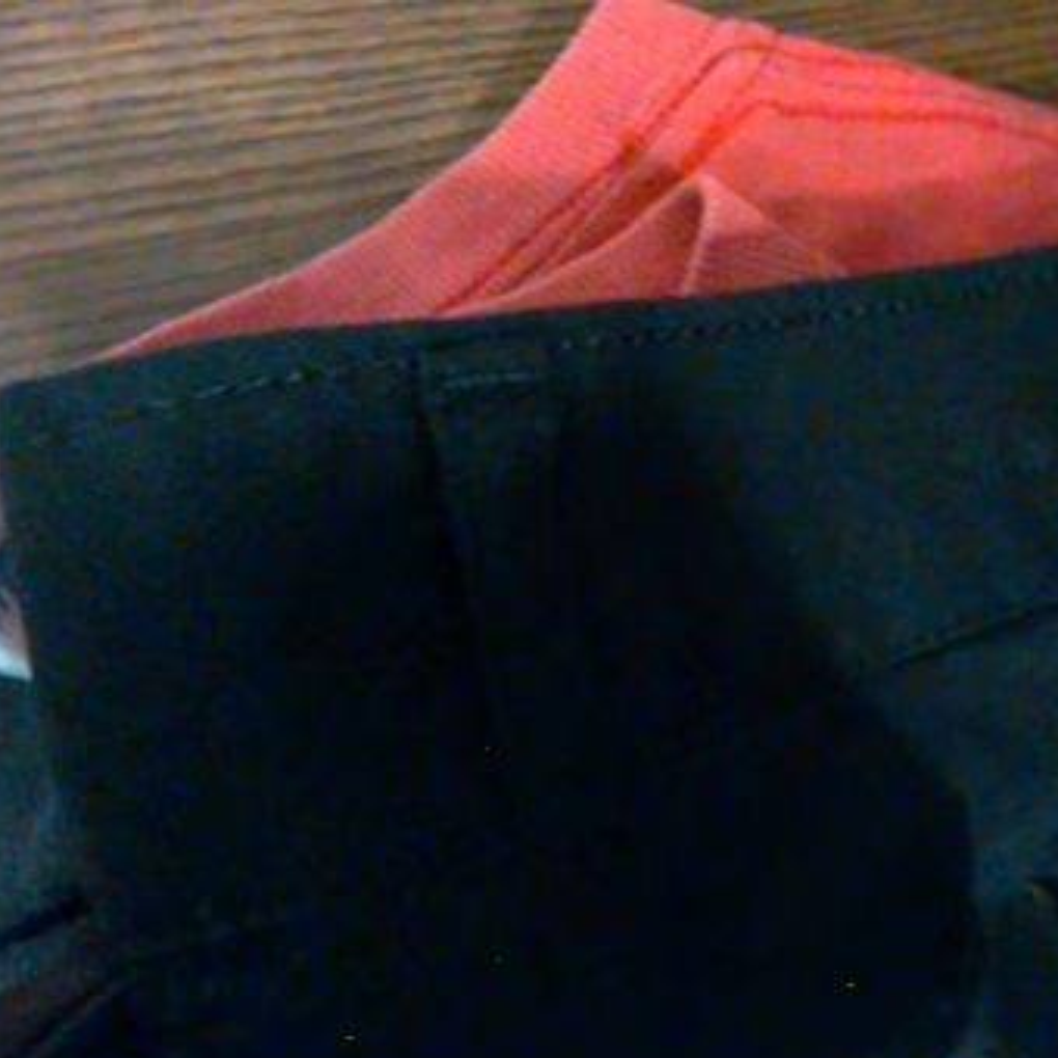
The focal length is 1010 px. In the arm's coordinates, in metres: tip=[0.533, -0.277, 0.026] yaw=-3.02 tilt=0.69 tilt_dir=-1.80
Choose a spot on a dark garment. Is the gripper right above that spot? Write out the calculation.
Dark garment: pixel (577, 620)
Going straight down, the gripper lands at: (624, 929)
Offset right in the picture: about -0.006 m
Offset up in the picture: about 0.029 m
Picture right, in the arm's axes = (cos(yaw), sin(yaw)) = (cos(-3.02), sin(-3.02)) = (-0.993, -0.121)
Picture up, in the arm's axes = (-sin(yaw), cos(yaw)) = (0.121, -0.993)
Move = offset right * picture right + offset up * picture up = -0.006 * (-0.993, -0.121) + 0.029 * (0.121, -0.993) = (0.009, -0.028) m
Target = tip + move = (0.533, -0.277) + (0.009, -0.028) = (0.542, -0.305) m
Length of the move = sqrt(0.009^2 + (-0.028)^2) = 0.029 m
Lined up (within 0.02 m)? 0.029 >= 0.02, so no
